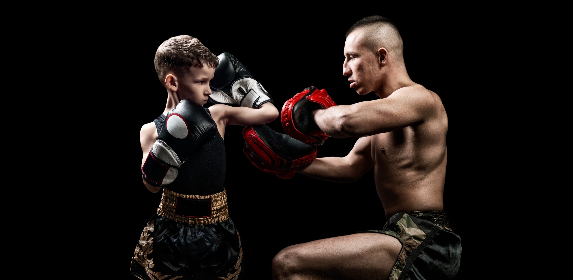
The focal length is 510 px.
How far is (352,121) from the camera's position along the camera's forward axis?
9.34 ft

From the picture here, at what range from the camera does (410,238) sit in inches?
116

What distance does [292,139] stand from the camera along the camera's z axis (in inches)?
135

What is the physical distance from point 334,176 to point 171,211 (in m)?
1.22

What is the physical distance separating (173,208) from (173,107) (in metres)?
0.62

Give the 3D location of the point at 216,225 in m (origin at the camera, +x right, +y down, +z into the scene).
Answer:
(-0.43, 0.52, 3.08)

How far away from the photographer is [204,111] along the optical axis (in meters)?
2.95

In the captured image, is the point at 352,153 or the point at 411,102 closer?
the point at 411,102

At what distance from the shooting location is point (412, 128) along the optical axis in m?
3.06

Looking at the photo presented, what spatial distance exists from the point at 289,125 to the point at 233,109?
1.25 ft

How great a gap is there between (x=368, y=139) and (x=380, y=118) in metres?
0.76

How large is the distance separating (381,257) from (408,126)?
78cm

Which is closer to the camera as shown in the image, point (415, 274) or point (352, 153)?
point (415, 274)

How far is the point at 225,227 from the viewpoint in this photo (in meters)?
3.11

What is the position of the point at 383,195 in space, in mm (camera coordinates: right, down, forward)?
(619, 355, 3252)

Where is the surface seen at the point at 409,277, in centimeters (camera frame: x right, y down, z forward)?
(70, 78, 288)

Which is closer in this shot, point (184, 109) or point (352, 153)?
point (184, 109)

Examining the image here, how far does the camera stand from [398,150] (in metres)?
3.12

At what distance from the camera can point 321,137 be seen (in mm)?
3311

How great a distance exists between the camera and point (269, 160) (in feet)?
11.1

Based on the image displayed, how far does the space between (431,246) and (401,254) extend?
0.20 metres
